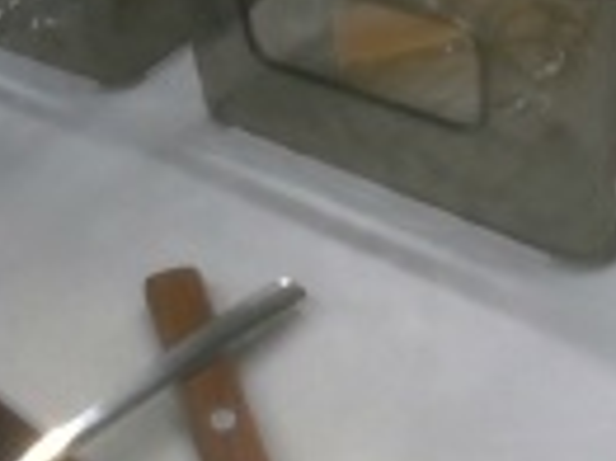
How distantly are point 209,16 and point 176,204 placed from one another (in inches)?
2.28

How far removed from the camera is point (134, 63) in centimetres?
37.8

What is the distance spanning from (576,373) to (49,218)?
16.8cm

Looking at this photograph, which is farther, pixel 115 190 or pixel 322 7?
pixel 115 190

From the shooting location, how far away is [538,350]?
0.251 meters

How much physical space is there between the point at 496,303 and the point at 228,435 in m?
0.081

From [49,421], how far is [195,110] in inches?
5.60

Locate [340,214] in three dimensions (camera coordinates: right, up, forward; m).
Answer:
(0.009, 0.004, 0.303)

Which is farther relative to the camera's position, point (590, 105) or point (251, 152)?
point (251, 152)

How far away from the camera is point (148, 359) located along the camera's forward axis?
0.867 feet

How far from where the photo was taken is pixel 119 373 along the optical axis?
0.858 feet

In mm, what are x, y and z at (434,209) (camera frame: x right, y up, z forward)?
(35, 5, 299)

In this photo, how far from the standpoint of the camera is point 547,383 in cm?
24.2

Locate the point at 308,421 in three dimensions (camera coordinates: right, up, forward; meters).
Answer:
(0.000, -0.046, 0.241)

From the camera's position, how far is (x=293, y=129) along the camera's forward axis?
1.054 feet

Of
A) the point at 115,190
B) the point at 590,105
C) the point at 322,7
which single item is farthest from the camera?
the point at 115,190

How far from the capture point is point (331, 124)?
30.8 cm

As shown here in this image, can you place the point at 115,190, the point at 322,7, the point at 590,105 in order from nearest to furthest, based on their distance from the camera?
the point at 590,105, the point at 322,7, the point at 115,190

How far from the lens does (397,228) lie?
0.295 meters

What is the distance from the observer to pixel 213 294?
28.2cm

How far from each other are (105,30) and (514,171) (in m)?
0.166

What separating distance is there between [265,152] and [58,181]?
0.069m
